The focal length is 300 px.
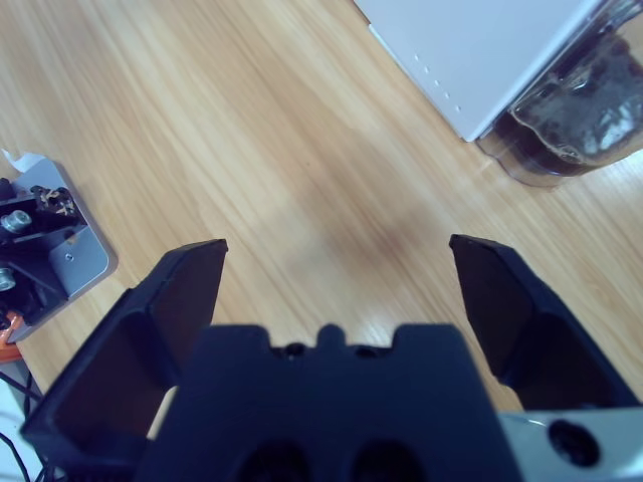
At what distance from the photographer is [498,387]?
0.206 m

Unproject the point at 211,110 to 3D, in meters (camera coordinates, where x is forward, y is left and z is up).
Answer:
(0.238, 0.095, 0.116)

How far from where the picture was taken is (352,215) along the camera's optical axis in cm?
22.7

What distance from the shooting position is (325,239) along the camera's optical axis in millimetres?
226

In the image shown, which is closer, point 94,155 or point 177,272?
point 177,272

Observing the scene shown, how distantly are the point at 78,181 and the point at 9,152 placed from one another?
77 millimetres

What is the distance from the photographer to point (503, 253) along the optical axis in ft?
0.296

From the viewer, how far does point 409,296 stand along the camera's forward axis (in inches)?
8.67

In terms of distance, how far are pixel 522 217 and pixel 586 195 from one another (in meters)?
0.051

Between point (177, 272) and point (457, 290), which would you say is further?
point (457, 290)

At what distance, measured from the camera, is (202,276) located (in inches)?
3.89

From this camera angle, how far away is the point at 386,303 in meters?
0.220

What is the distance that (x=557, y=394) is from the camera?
0.229 feet

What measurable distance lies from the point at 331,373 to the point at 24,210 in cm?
26.8

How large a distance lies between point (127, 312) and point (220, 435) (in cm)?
4.5

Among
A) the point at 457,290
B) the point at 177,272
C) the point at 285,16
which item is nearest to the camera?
the point at 177,272

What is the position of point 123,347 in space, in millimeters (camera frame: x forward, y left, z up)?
(68, 48, -21)

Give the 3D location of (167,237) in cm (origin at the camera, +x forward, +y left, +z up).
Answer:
(23.0, 12.6, 1.4)

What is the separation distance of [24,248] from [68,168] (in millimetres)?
74

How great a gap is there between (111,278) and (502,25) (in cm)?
29.7

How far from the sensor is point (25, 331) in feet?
0.723

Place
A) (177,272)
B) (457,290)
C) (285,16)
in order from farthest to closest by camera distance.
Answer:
(285,16) > (457,290) > (177,272)

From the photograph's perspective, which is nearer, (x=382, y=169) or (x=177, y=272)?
(x=177, y=272)
